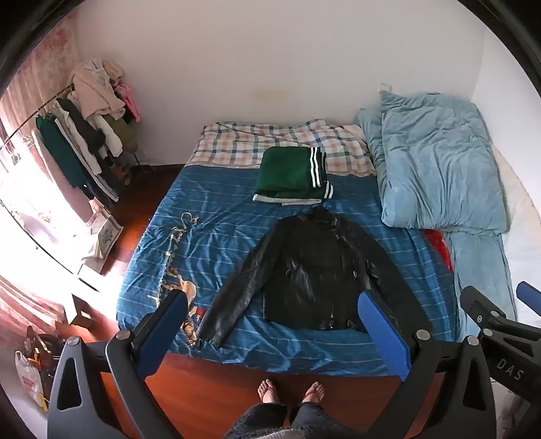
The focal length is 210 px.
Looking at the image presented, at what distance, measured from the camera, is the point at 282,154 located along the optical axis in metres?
0.98

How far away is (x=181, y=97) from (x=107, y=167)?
2.669 ft

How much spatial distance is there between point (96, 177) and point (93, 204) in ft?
1.44

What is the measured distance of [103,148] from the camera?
3.624 feet

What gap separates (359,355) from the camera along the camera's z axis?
61.4 cm

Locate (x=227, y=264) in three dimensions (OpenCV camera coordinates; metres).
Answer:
(-0.179, 0.137, 0.819)

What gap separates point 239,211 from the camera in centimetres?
96.8

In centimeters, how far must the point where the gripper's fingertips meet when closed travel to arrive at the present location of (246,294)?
66.2

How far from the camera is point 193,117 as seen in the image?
1.44 metres

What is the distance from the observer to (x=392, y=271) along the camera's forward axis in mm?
781

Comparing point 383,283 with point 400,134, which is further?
point 400,134

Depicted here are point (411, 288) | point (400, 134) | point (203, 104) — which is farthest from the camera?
point (203, 104)

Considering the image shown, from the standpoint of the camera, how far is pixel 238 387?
3.087ft

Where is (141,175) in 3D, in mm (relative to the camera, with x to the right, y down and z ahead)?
(-1448, -614, 1924)

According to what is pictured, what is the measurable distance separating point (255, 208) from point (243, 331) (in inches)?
21.71

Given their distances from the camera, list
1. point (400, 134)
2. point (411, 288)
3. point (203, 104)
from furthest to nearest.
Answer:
point (203, 104) → point (400, 134) → point (411, 288)

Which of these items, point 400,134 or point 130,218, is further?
point 130,218

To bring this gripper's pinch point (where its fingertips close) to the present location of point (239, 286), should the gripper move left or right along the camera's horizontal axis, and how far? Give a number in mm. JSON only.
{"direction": "left", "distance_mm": 122}

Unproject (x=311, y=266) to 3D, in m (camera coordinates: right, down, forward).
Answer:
(0.163, 0.148, 0.827)

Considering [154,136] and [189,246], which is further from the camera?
[154,136]

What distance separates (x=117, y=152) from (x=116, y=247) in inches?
31.56

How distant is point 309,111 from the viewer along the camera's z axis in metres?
1.33

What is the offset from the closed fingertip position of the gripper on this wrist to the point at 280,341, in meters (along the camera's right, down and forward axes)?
(0.033, 0.361, 0.534)

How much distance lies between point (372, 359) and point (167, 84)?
210.9cm

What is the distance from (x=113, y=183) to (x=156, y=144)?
24.47 inches

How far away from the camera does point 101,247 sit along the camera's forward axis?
1.31m

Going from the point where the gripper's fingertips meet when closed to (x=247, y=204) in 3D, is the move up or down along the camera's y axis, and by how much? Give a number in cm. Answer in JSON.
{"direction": "up", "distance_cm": 16.0}
